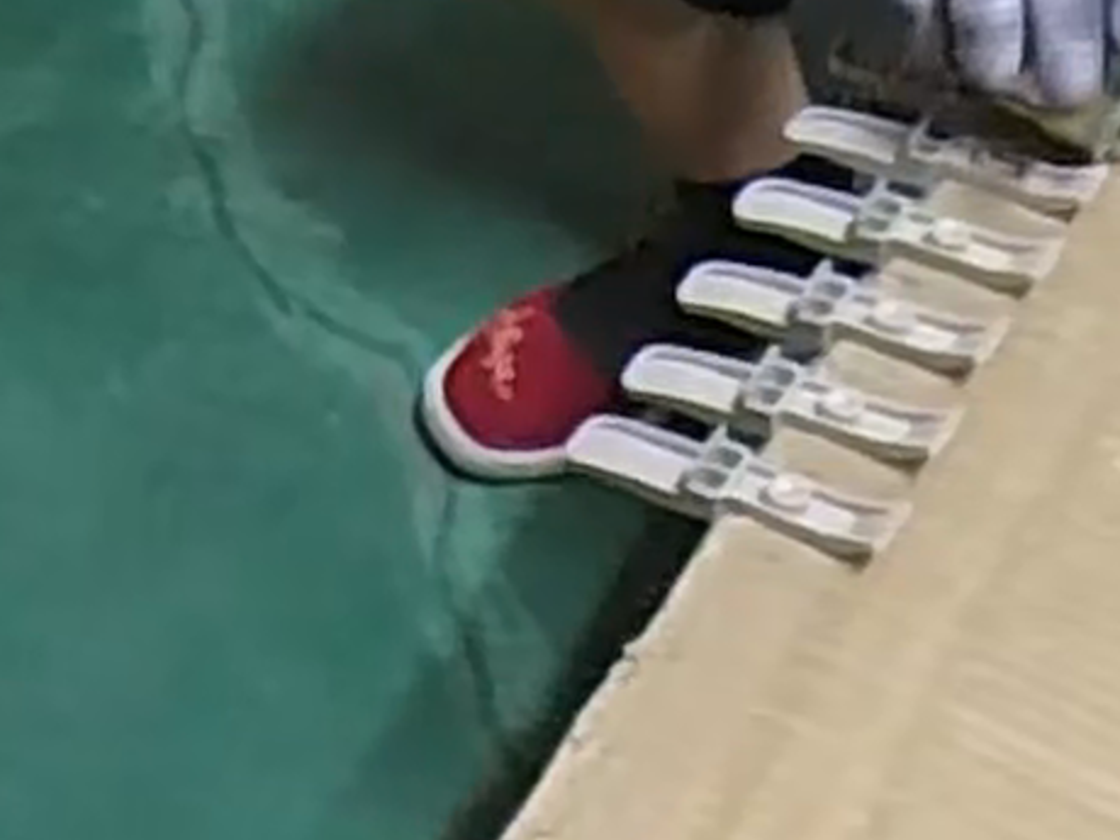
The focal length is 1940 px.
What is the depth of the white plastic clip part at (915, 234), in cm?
60.1
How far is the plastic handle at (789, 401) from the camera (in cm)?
56.4
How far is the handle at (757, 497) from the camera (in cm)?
54.6
